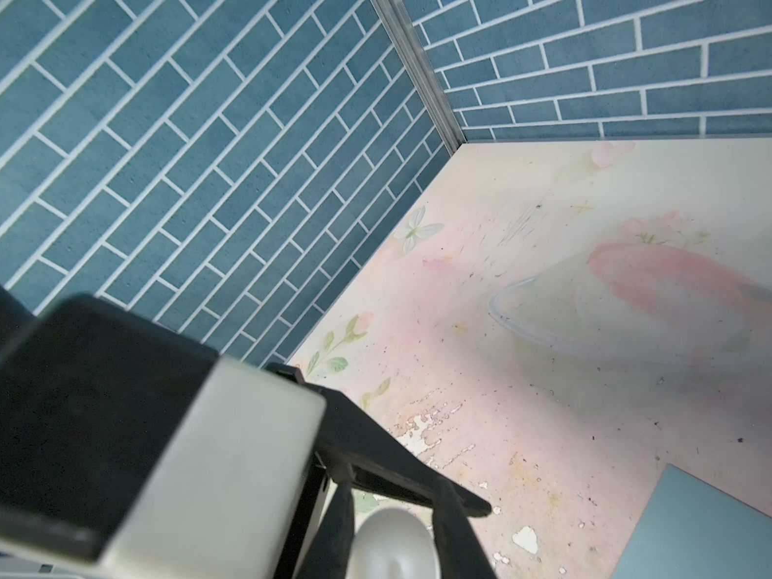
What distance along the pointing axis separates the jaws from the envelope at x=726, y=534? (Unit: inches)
Looks like 2.9 in.
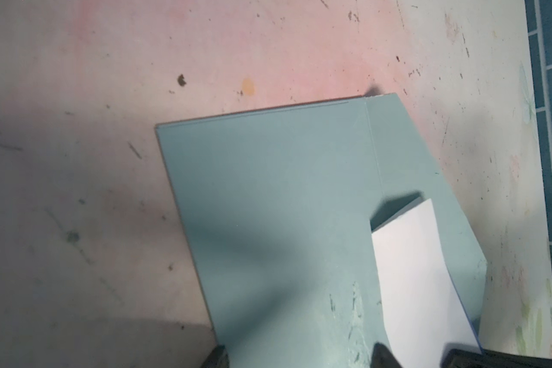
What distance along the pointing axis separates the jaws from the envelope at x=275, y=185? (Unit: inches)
Looks like 1.8 in.
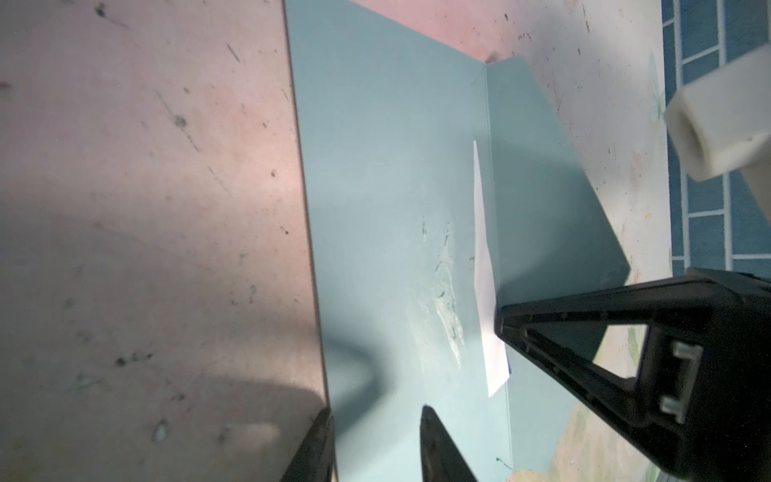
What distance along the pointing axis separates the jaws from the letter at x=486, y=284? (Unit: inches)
Looks like 2.6 in.
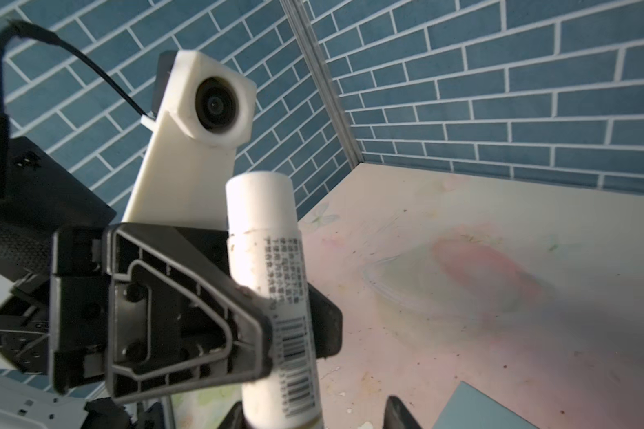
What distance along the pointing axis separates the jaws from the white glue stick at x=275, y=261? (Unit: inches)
Looks like 0.6 in.
